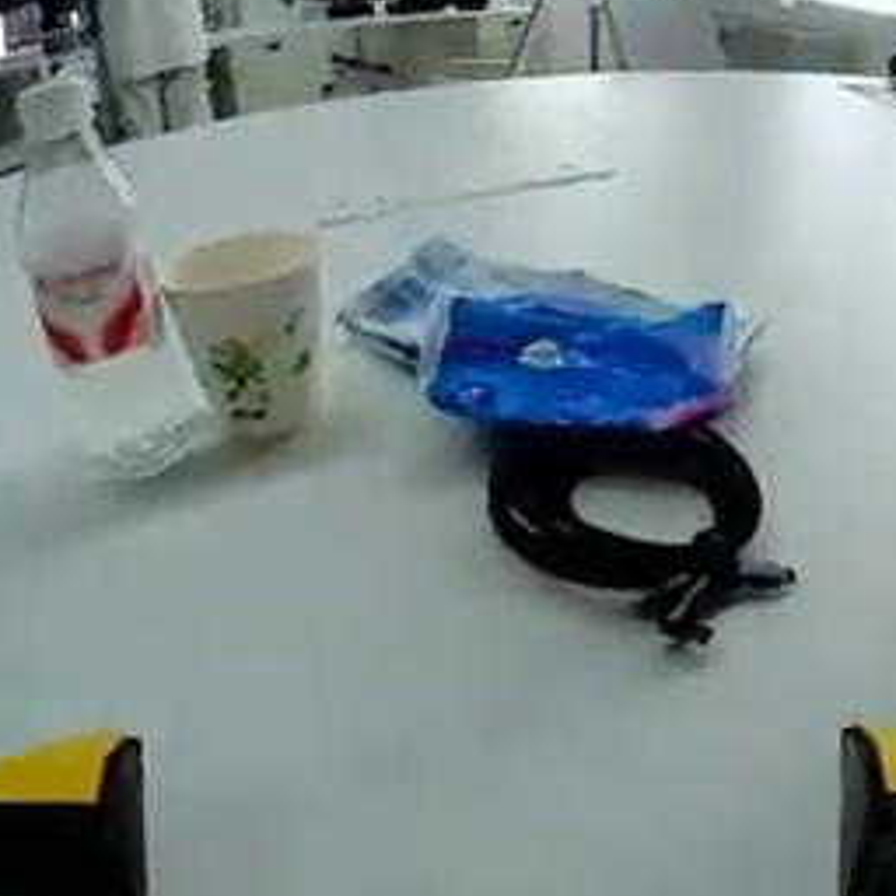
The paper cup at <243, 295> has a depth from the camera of 28.4 cm.
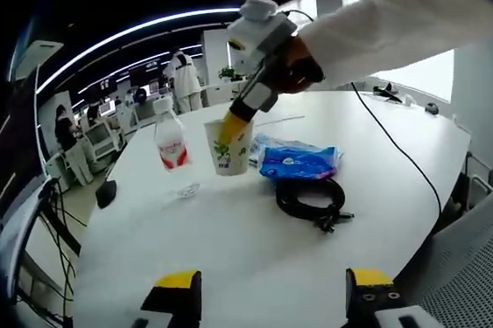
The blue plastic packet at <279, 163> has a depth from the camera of 32.1 cm.
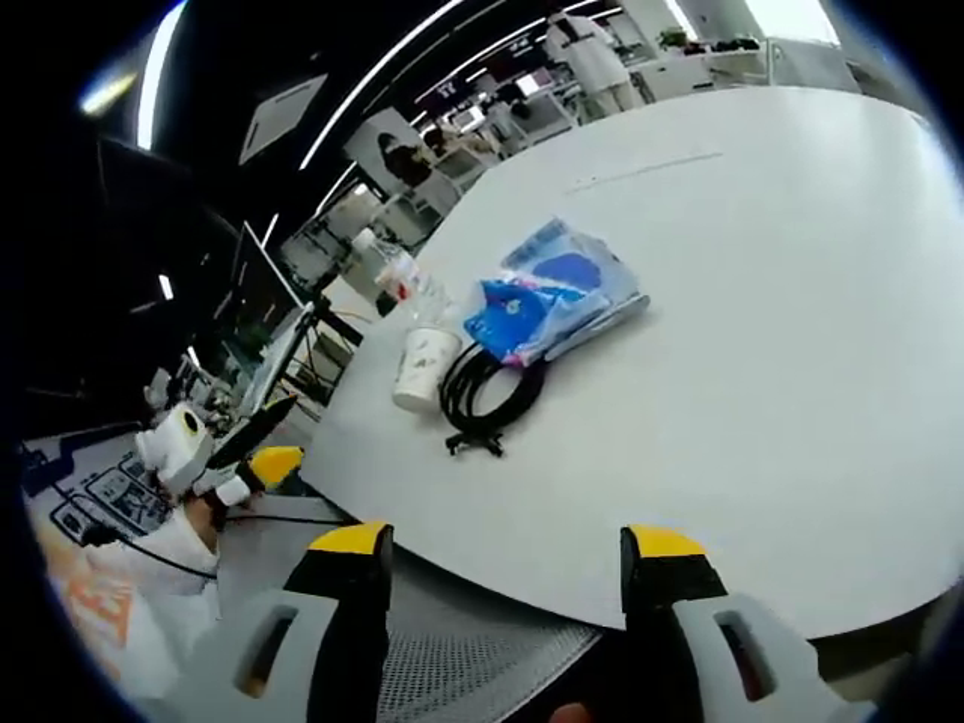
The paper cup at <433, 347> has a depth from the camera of 32.7 cm.
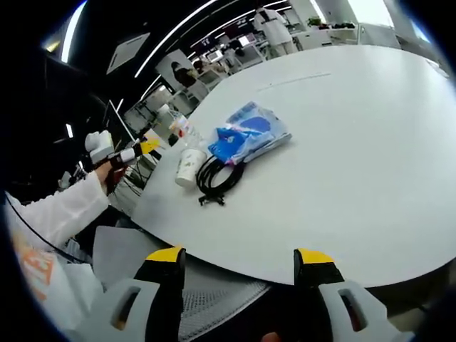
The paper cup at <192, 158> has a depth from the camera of 33.3 cm.
